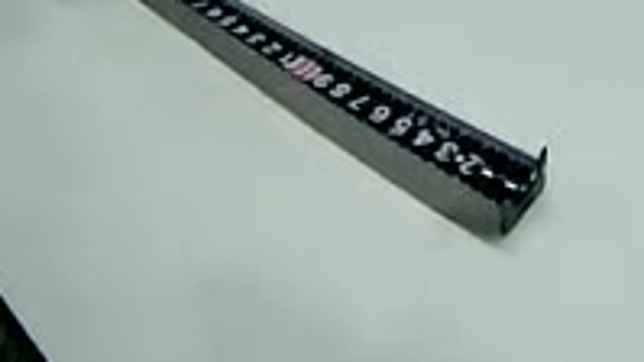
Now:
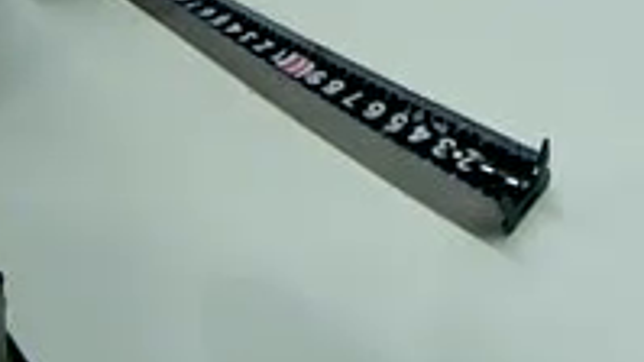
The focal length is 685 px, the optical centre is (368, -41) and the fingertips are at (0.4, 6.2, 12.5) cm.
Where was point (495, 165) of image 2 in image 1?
[495, 170]
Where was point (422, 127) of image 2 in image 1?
[425, 131]
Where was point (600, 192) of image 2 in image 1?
[595, 195]
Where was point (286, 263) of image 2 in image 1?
[292, 258]
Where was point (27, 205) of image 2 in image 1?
[34, 196]
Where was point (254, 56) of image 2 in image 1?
[262, 58]
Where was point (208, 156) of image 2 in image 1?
[210, 155]
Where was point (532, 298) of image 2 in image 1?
[528, 298]
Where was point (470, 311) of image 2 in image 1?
[466, 311]
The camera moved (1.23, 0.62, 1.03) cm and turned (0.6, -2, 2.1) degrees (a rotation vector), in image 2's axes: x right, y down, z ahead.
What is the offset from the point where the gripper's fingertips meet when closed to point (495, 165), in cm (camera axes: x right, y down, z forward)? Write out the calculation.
Same point in image 1: (495, 170)
Lens distortion: small
Corrected for the turn = (495, 170) rotated by (-0.6, 2, -2.1) degrees = (528, 174)
Parallax in x = 528 − 495 = 33 px
Pixels from centre = 528 − 368 = 160 px
Depth = (focal length × move right − pixels from centre × move ahead) ÷ parallax = (685 × 1.23 − 160 × 1.03) ÷ 33 = (842.55 − 164.8) ÷ 33 = 677.75 ÷ 33 = 20.5 cm
Right of the camera ≈ 4.0 cm
Down from the camera ≈ 6.5 cm
From the fingertips = (right, down, depth) − fingertips = (4.0, 6.5, 20.5) − (0.4, 6.2, 12.5) = (3.6, 0.3, 8.0) cm
Is that point where the fingertips would close? no
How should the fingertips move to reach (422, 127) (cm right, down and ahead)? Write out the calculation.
Same point in image 1: (425, 131)
Lens distortion: small
Corrected for the turn = (425, 131) rotated by (-0.6, 2, -2.1) degrees = (456, 137)
Parallax in x = 456 − 422 = 34 px
Pixels from centre = 456 − 368 = 88 px
Depth = (focal length × move right − pixels from centre × move ahead) ÷ parallax = (685 × 1.23 − 88 × 1.03) ÷ 34 = (842.55 − 90.64) ÷ 34 = 751.91 ÷ 34 = 22.1 cm
Right of the camera ≈ 1.8 cm
Down from the camera ≈ 5.6 cm
From the fingertips = (right, down, depth) − fingertips = (1.8, 5.6, 22.1) − (0.4, 6.2, 12.5) = (1.4, -0.6, 9.6) cm
Is that point where the fingertips would close? no
